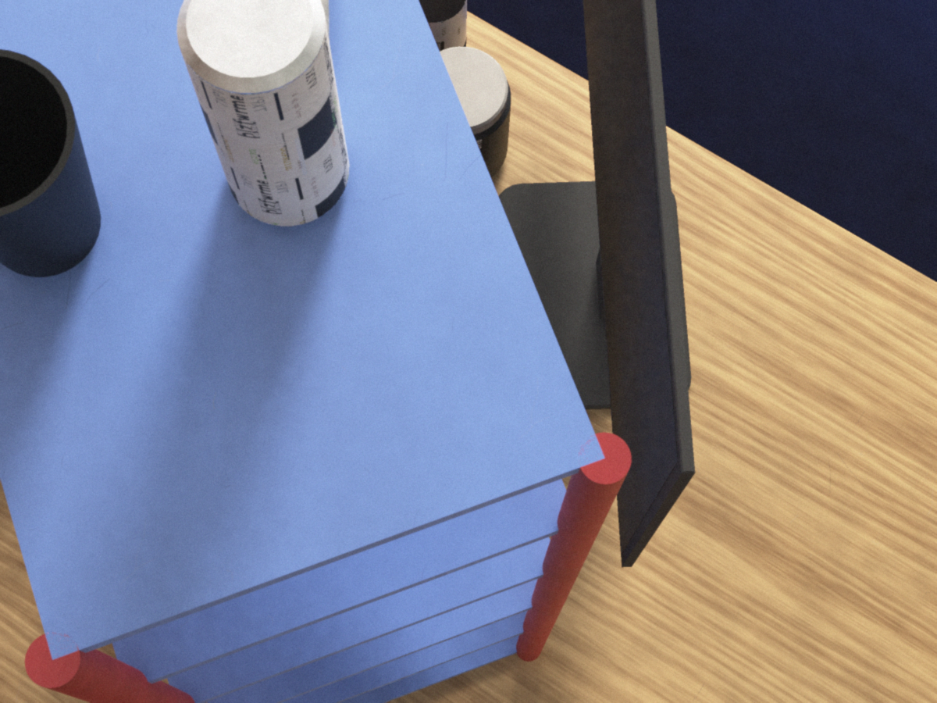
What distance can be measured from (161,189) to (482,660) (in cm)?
73.5

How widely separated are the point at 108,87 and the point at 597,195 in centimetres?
65.8

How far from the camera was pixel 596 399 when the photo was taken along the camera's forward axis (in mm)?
1376

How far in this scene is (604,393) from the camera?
1377 mm

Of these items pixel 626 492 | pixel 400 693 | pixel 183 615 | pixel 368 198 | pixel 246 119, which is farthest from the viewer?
pixel 400 693

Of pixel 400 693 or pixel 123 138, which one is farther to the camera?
pixel 400 693

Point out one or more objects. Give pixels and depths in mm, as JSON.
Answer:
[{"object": "can", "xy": [268, 103], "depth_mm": 548}]

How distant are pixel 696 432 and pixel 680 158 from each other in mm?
268

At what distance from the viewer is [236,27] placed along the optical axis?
0.542 meters

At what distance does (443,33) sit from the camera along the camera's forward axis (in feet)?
4.562

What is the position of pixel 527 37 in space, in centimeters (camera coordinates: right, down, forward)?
(8.0, -42.8, 208.8)

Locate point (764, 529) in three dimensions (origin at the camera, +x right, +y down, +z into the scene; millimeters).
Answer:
(261, 157, 1352)

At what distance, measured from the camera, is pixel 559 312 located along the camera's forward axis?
55.11 inches

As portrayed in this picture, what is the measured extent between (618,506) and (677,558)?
0.162 metres

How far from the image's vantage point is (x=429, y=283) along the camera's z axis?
0.656 meters

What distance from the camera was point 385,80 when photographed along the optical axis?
68.5 cm

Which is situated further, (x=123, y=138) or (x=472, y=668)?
(x=472, y=668)

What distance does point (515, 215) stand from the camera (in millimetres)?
1428
